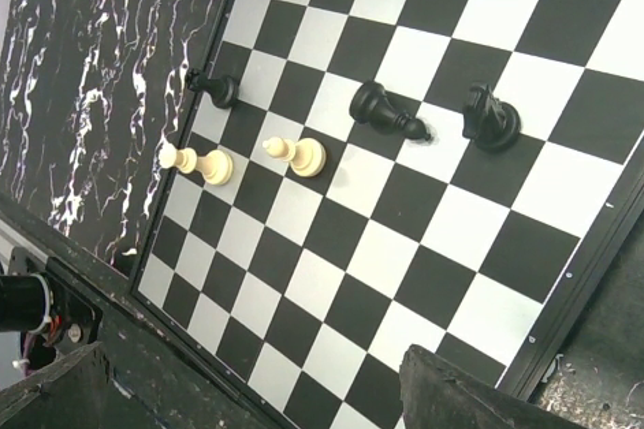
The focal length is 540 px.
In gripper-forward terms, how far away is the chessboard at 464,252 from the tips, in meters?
0.12 meters

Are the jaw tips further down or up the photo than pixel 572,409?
up

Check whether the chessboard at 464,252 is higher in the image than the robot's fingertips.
yes

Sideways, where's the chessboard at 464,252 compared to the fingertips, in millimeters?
right: 111 millimeters

